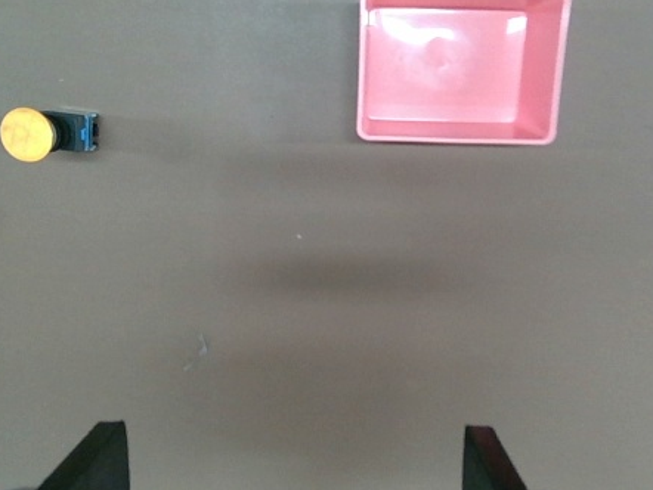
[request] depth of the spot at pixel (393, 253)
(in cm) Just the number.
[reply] 51.3
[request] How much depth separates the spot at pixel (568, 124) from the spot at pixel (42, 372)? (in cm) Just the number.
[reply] 7.7
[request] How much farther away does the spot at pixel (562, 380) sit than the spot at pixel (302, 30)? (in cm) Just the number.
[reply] 8.4
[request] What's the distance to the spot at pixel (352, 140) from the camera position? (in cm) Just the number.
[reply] 48.6
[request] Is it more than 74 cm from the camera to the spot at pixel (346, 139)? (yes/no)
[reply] No.
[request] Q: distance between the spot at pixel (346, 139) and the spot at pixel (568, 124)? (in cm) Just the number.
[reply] 18.9
